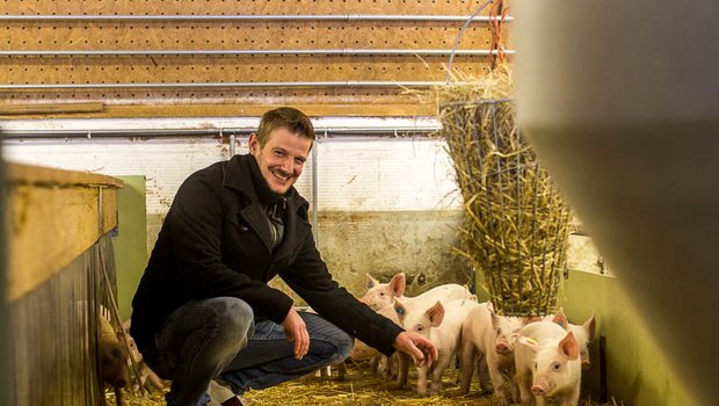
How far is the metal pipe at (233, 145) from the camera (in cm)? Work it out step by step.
Opposite edges: (231, 133), (231, 157)
Actual size ≈ 15.9 cm
Apparent size = 157 − 133 = 24 px
Focal length ≈ 910 px
Distance from the camera = focal length × actual size / apparent size = 910 × 15.9 / 24 = 602.9 cm
